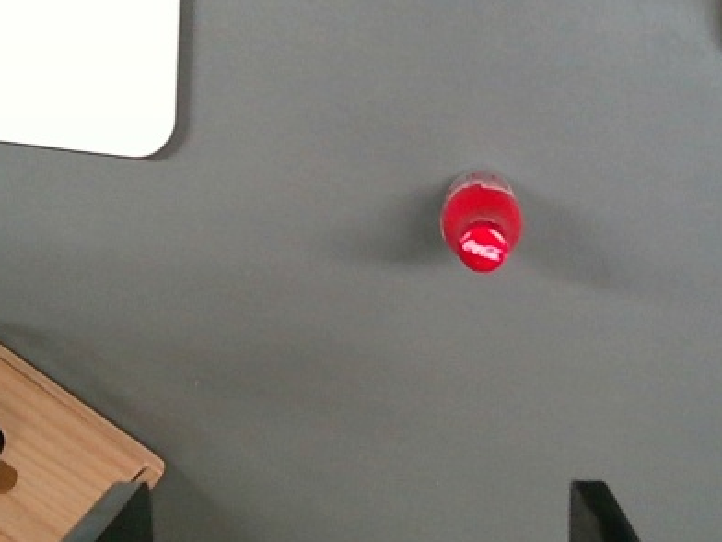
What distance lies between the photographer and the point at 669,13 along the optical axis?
0.504m

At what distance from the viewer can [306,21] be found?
0.540 metres

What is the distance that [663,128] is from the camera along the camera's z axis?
1.719 ft

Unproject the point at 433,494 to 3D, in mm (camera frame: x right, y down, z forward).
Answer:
(64, 195, 622)

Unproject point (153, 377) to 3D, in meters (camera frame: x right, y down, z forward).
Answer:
(-0.179, 0.092, 0.629)

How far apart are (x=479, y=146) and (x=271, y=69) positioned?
0.173 meters

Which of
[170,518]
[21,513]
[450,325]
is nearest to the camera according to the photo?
[21,513]

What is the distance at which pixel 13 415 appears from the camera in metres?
0.581

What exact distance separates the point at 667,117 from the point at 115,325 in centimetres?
48.3

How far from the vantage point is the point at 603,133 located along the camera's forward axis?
531 millimetres

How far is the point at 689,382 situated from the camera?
0.568 meters

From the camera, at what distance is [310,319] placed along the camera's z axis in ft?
1.960

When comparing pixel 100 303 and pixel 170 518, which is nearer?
pixel 100 303

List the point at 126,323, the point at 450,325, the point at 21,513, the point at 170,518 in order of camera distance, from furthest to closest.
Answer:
1. the point at 170,518
2. the point at 126,323
3. the point at 450,325
4. the point at 21,513

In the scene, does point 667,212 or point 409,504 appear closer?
point 667,212

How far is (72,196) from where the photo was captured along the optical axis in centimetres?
59.9

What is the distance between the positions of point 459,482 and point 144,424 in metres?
0.282

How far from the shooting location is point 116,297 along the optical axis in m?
0.616

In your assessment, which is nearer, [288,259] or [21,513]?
[21,513]

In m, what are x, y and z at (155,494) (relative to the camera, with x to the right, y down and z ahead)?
(-0.185, 0.203, 0.657)

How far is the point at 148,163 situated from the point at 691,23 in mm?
434

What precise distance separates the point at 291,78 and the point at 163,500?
15.52 inches

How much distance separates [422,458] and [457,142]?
270 mm
